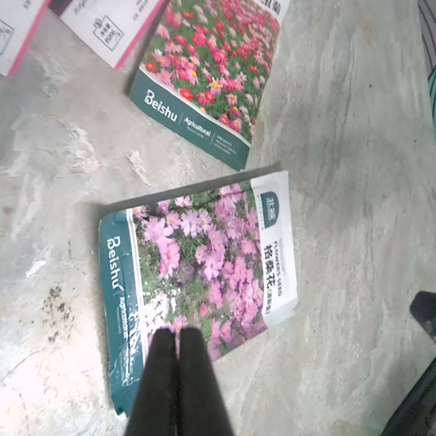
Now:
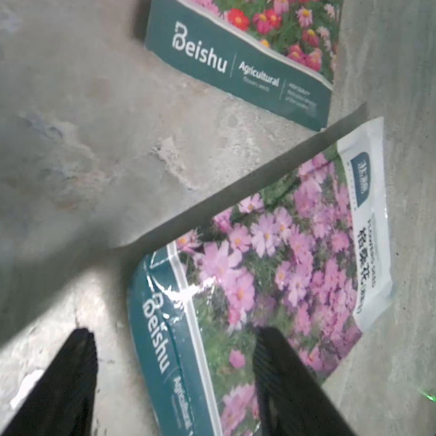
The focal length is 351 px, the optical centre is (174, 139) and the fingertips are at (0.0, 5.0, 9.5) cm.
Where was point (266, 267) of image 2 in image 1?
[189, 244]
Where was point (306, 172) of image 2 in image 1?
[225, 193]
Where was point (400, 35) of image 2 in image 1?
[310, 122]
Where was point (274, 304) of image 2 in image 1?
[193, 272]
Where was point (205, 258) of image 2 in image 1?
[149, 224]
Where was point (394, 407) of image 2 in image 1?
[304, 418]
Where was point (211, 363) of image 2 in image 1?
[145, 293]
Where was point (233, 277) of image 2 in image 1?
[166, 242]
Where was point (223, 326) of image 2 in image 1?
[156, 272]
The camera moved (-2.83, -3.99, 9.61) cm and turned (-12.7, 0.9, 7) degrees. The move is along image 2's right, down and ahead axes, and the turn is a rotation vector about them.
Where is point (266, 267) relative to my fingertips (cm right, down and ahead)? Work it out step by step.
In image 1: (189, 244)
Lens distortion: small
With the camera's turn undone = (189, 244) rotated by (12.7, -0.9, -7) degrees = (191, 161)
Parallax in y = 161 - 267 = -106 px
Pixels from centre = 161 - 139 = 22 px
Depth = (focal length × move down - pixels from centre × move ahead) / parallax = (351 × (-3.99) - 22 × 9.61) / (-106) = (-1400.49 - 211.42) / (-106) = -1611.91 / (-106) = 15.2 cm
Right of the camera ≈ 4.0 cm
Down from the camera ≈ 5.2 cm
From the fingertips = (right, down, depth) - fingertips = (4.0, 5.2, 15.2) - (0.0, 5.0, 9.5) = (4.0, 0.2, 5.7) cm
Between the fingers? no
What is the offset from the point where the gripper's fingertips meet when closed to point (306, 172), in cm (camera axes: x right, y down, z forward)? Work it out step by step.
In image 1: (225, 193)
Lens distortion: small
With the camera's turn undone = (225, 193) rotated by (12.7, -0.9, -7) degrees = (220, 109)
Parallax in x = 220 - 306 = -86 px
Pixels from centre = 220 - 174 = 46 px
Depth = (focal length × move right - pixels from centre × move ahead) / parallax = (351 × (-2.83) - 46 × 9.61) / (-86) = (-993.33 - 442.06) / (-86) = -1435.39 / (-86) = 16.7 cm
Right of the camera = (x - centre x) × depth / focal length = (306 - 174) × 16.7 / 351 = 6.3 cm
Down from the camera = (y - centre y) × depth / focal length = (172 - 139) × 16.7 / 351 = 1.6 cm
From the fingertips = (right, down, depth) - fingertips = (6.3, 1.6, 16.7) - (0.0, 5.0, 9.5) = (6.3, -3.4, 7.2) cm
Between the fingers? no
